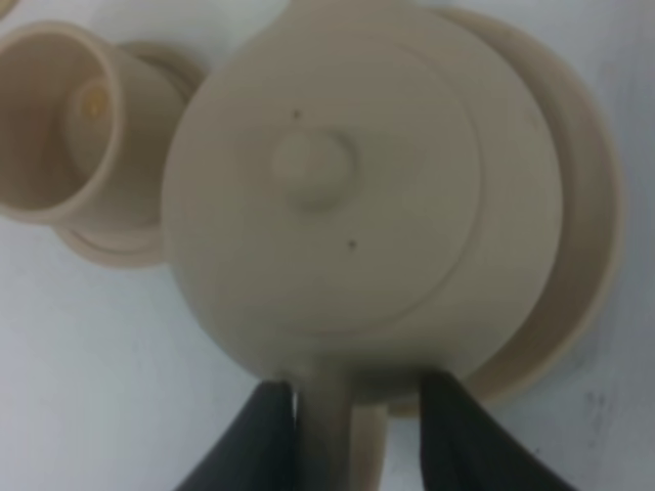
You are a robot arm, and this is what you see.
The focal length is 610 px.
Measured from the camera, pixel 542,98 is 15.9 cm away.
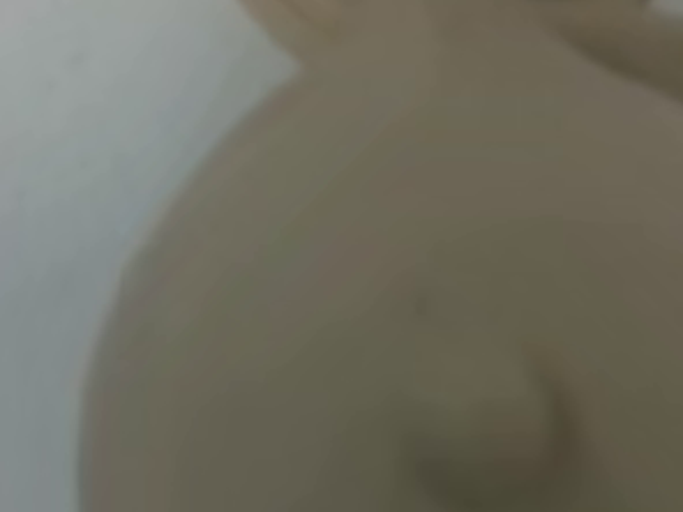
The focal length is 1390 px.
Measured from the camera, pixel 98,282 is 20.5 cm away.
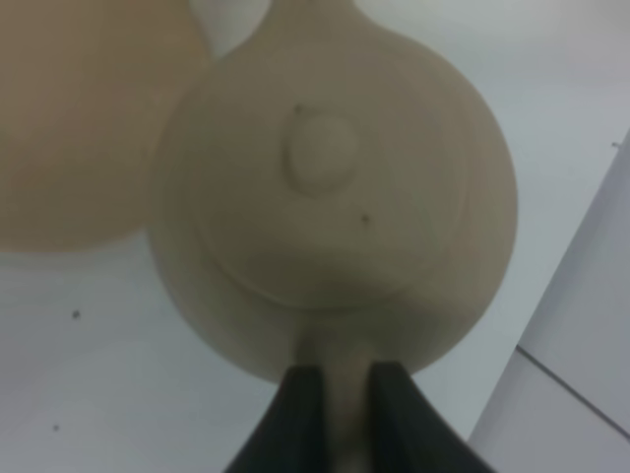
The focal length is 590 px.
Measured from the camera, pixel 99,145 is 22.0 cm away.
